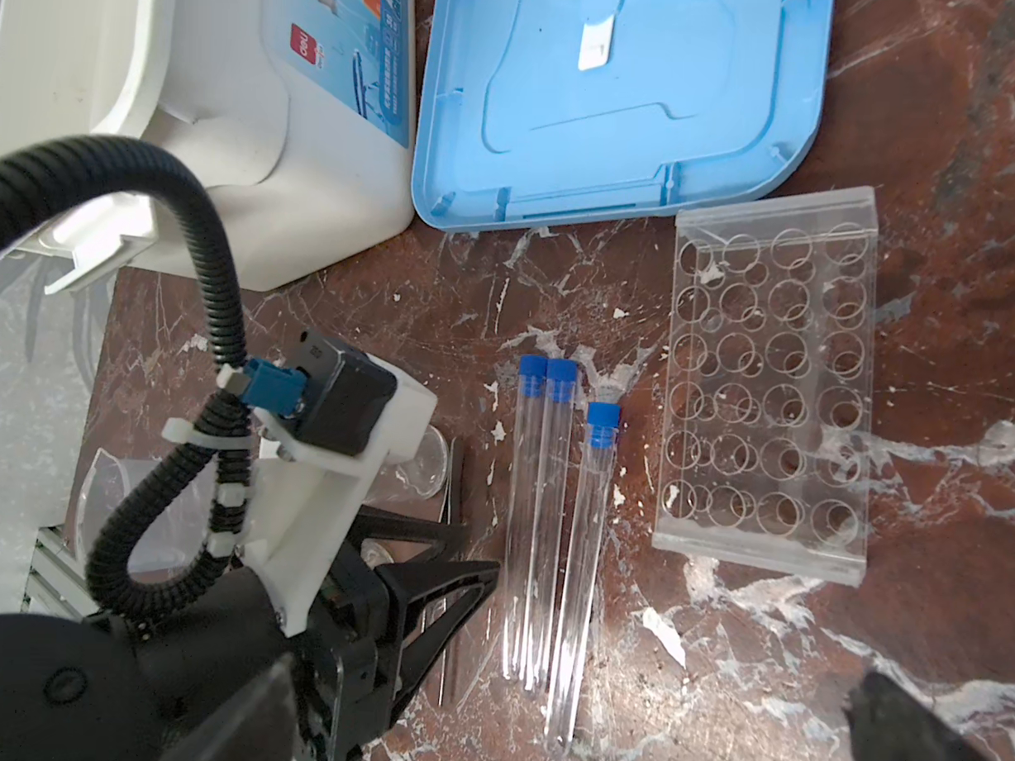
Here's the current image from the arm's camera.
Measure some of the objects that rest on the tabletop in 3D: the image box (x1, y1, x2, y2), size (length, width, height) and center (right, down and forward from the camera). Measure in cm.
clear plastic well plate: [654, 188, 877, 585]; [13.3, 8.5, 3.2]; [10.2, 0.2, 22.4] cm

